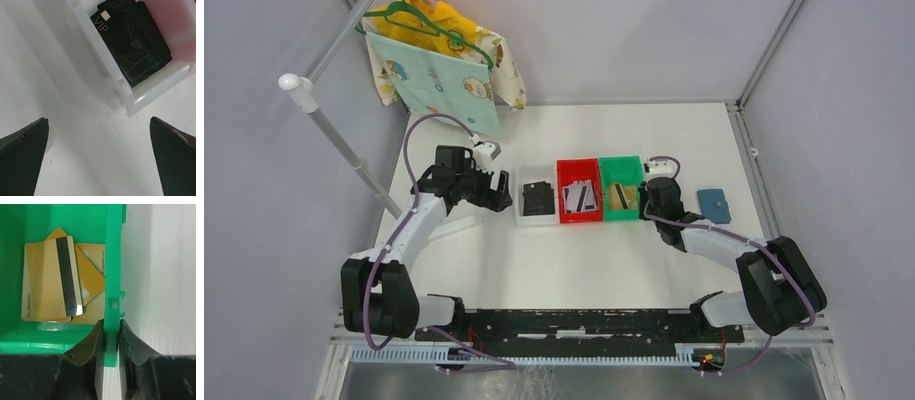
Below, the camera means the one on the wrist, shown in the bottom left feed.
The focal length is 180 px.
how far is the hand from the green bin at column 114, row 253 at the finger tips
The fingertips are 5.8 centimetres from the green bin at column 114, row 253.

